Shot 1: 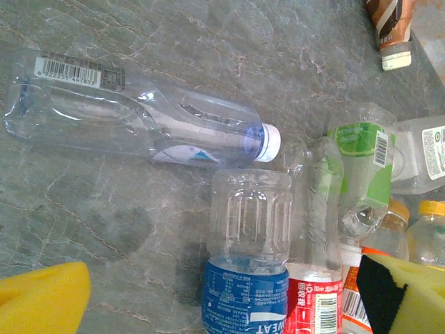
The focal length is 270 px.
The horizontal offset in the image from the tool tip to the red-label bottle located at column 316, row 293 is 73 mm right.
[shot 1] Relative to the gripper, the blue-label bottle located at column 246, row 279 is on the right.
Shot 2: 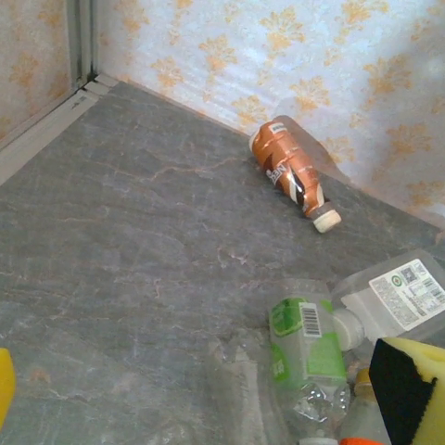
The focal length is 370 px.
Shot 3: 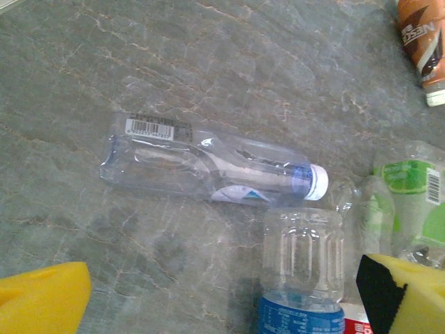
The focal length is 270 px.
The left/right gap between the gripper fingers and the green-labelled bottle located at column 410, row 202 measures 177 mm right.
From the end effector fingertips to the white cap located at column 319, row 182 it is 165 mm.
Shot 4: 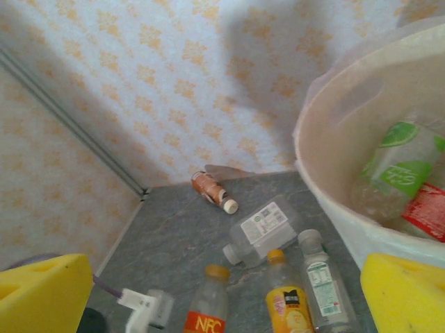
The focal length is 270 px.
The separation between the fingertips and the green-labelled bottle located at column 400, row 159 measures 281 mm.
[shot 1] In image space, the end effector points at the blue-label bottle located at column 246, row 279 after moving down.
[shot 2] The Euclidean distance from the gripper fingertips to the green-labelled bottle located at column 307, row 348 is 266 mm.
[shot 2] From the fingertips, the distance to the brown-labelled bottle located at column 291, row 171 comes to 421 mm.
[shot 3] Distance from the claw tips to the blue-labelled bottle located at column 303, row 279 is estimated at 129 mm.
